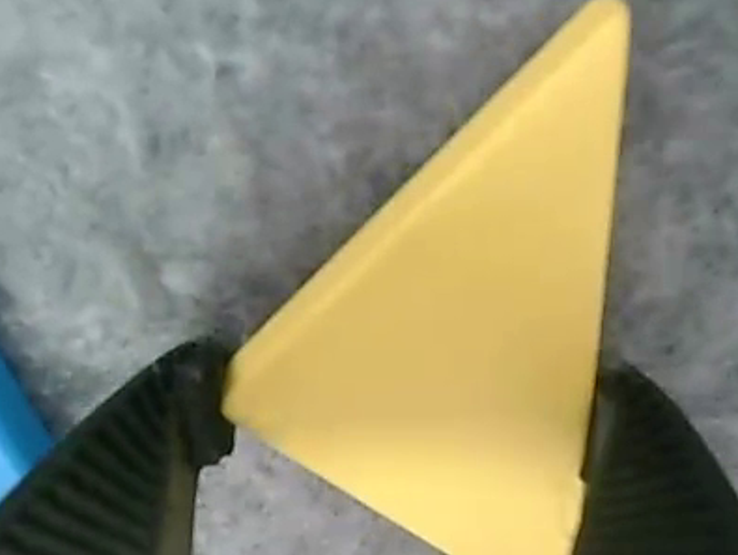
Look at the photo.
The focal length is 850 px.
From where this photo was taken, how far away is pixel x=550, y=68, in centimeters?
9.2

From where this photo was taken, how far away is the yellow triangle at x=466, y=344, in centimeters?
10.7

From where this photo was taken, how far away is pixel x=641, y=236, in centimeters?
10.7

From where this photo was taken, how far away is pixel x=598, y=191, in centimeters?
9.8

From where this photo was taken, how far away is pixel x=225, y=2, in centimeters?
9.3

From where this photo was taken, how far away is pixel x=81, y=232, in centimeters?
10.7

